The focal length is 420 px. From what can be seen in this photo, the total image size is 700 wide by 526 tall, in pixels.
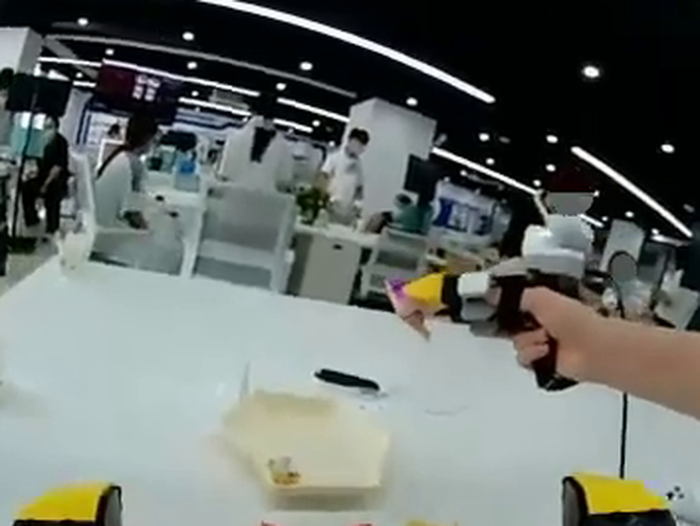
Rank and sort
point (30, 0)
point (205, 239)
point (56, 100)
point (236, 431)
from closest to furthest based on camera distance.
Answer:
point (236, 431) < point (205, 239) < point (56, 100) < point (30, 0)

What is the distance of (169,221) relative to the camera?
82.37 inches

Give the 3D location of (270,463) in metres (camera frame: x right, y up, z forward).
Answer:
(-0.091, -0.232, 0.443)

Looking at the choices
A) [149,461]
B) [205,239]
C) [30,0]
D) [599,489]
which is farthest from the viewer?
[30,0]

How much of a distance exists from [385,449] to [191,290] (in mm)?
684

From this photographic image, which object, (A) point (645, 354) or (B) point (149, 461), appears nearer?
(A) point (645, 354)

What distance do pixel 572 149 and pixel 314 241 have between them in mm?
3832

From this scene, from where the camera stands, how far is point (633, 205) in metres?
4.761

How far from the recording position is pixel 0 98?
8.671 feet

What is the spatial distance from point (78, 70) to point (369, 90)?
4.474m

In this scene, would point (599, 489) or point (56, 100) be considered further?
point (56, 100)

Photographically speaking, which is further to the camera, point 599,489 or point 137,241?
point 137,241

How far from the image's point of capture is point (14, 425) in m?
0.339

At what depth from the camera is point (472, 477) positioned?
520 millimetres

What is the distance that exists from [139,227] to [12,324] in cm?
150.9

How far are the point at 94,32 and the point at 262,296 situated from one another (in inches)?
221.74

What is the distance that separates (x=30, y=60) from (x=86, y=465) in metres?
6.466

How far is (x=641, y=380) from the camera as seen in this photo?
0.935ft

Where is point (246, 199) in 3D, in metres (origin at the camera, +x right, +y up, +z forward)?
(-0.471, 0.294, 1.878)

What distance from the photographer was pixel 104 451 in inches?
14.61

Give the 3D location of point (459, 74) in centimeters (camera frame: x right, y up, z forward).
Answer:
(116.2, 200.7, 405.1)

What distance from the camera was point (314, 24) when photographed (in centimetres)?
350.3

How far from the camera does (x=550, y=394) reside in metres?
0.923
